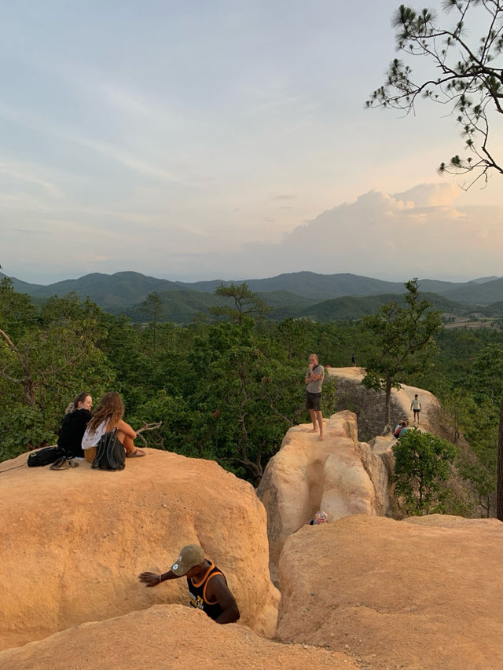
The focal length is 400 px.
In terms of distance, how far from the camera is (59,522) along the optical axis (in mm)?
5426

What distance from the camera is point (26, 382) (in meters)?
11.3

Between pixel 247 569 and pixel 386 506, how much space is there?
546 inches

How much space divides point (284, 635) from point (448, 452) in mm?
16480

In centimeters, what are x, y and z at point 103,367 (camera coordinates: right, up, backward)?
(-549, -122, -1470)

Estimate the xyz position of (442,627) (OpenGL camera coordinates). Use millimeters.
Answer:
(1975, -3038, -4113)

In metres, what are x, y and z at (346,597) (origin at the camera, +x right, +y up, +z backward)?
(1.19, -3.31, -5.00)

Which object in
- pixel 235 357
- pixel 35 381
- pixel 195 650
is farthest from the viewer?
pixel 235 357

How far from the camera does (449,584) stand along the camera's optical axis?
16.4 ft

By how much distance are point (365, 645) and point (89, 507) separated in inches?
156

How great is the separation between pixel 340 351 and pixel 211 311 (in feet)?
63.9

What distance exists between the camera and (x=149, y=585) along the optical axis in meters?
5.30

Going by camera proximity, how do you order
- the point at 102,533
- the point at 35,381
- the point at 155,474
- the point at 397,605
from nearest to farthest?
the point at 397,605
the point at 102,533
the point at 155,474
the point at 35,381

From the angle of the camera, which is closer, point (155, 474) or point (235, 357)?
point (155, 474)

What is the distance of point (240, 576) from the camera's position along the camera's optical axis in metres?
6.24

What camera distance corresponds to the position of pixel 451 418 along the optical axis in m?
30.5

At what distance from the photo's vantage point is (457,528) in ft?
24.2

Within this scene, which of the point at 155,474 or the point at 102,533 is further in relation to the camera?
the point at 155,474

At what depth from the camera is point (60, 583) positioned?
510 centimetres

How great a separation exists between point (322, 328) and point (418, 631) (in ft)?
186

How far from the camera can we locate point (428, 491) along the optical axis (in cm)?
1859

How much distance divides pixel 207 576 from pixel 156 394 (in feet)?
60.4

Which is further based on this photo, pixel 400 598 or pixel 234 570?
pixel 234 570
